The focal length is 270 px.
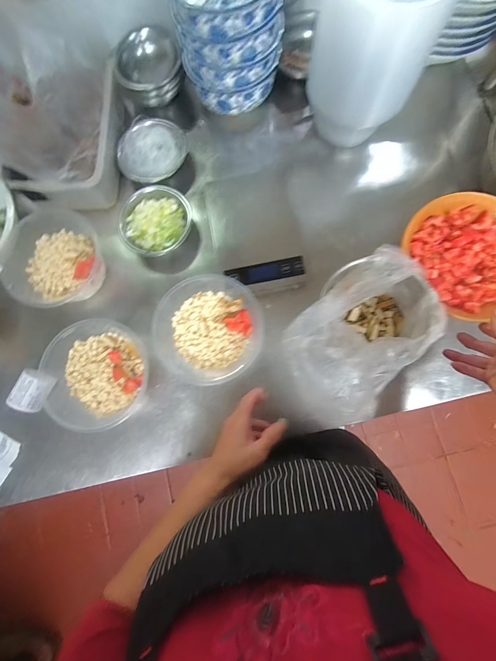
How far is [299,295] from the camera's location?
0.49 m

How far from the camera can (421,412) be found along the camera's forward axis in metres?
1.17

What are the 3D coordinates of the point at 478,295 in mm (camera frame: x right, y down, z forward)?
(354, -53, 427)

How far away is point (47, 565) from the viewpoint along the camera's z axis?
1.13m

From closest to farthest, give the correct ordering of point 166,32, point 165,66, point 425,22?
point 425,22, point 166,32, point 165,66

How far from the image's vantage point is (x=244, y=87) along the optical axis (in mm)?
484

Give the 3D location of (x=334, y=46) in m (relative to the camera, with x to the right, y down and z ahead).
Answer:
(0.123, -0.407, 0.401)

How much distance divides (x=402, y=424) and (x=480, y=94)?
1094 mm

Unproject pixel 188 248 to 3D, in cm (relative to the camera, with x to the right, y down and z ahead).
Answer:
(-11.8, -16.1, 53.5)

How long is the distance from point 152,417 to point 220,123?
595 mm

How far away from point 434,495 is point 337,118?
4.604ft

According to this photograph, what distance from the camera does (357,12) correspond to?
36.9 centimetres

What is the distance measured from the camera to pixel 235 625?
0.17m

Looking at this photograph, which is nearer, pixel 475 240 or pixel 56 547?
pixel 475 240

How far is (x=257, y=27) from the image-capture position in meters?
0.41

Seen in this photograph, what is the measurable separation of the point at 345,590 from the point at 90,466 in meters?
0.45

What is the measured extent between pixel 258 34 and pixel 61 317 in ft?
1.90

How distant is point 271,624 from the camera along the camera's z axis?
16.6cm

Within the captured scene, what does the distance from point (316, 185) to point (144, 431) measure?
58.0 centimetres

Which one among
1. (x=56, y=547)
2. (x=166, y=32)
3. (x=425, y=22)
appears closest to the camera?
(x=425, y=22)

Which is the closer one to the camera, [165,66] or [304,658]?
[304,658]

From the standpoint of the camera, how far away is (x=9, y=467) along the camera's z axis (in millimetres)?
465

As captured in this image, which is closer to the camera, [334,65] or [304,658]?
[304,658]
